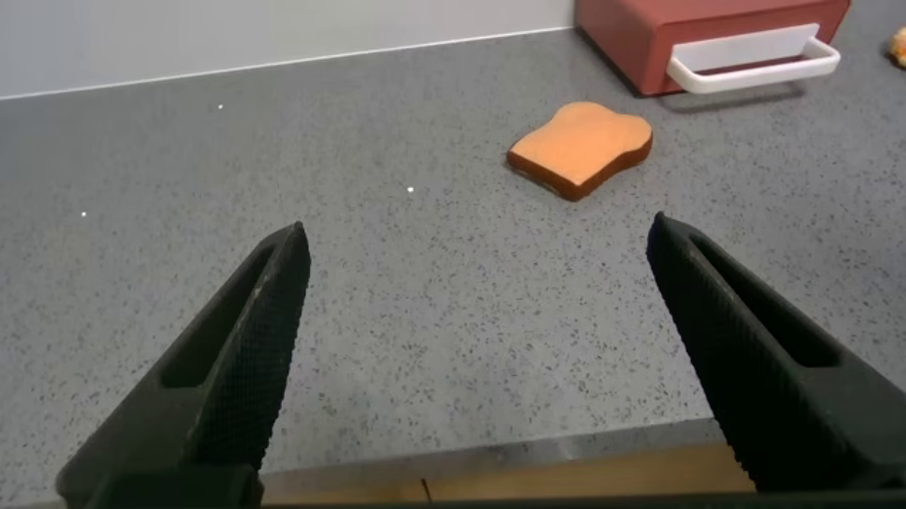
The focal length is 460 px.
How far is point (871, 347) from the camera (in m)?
0.28
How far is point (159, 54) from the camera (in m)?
0.62
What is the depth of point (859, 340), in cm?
27.9
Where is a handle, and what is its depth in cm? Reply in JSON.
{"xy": [782, 43], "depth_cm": 45.8}
